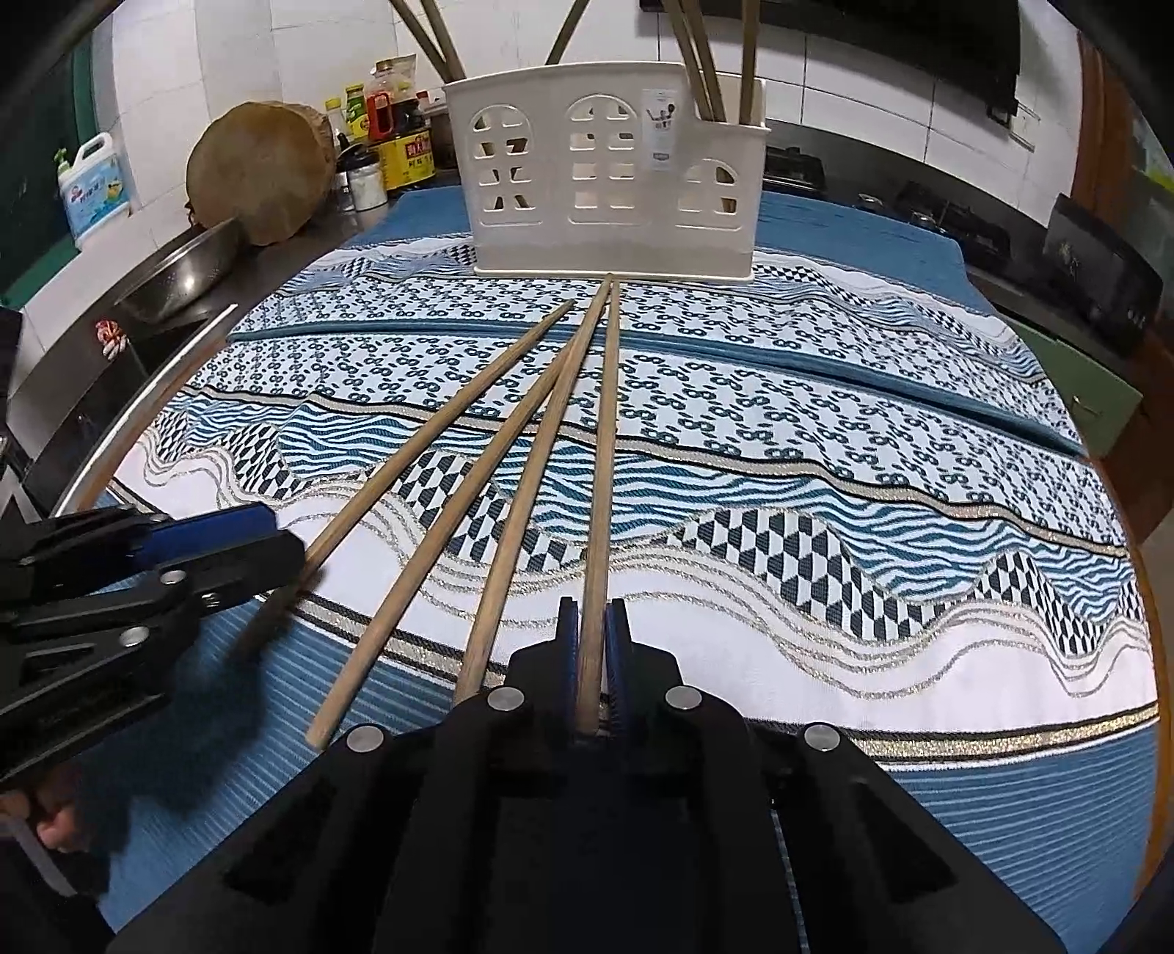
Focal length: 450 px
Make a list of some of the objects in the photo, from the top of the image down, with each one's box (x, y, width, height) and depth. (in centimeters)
1. white plastic basket: [445, 62, 323, 219], 21.1 cm
2. yellow tin can: [378, 129, 57, 63], 58.9 cm
3. white jar: [347, 156, 40, 55], 56.7 cm

